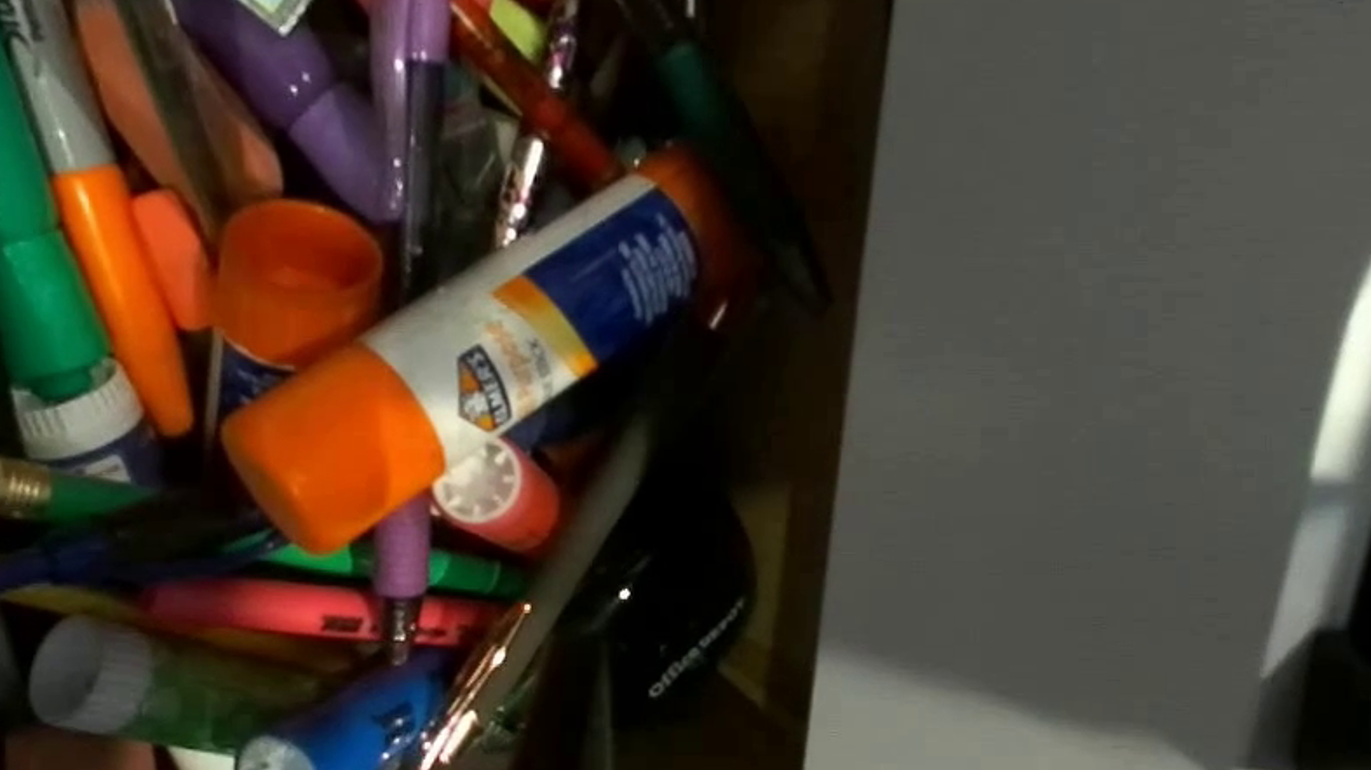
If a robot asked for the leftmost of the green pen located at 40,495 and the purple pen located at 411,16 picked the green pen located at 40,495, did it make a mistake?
no

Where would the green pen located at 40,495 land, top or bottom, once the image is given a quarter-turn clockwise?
top

